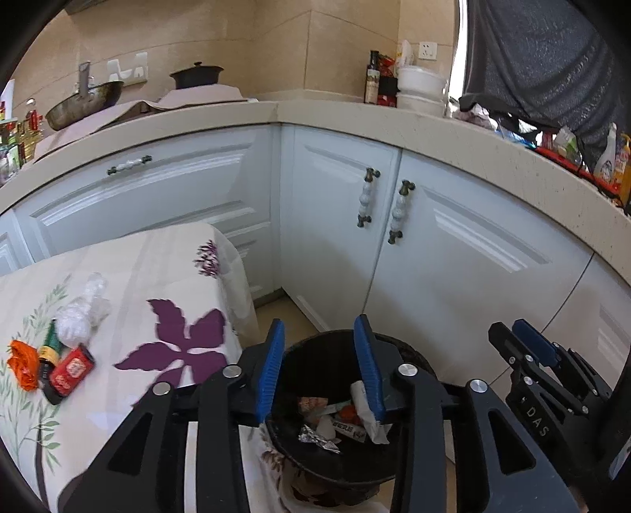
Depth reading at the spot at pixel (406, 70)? 55.7 cm
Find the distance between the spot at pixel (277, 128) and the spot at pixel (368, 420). 71.3 cm
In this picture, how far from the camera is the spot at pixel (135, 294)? 20.2 cm
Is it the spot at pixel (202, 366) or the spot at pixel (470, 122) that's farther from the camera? The spot at pixel (470, 122)
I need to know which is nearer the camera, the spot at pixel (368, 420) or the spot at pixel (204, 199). The spot at pixel (368, 420)
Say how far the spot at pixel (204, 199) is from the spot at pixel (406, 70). 74.9 cm
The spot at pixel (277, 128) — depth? 58.9 cm
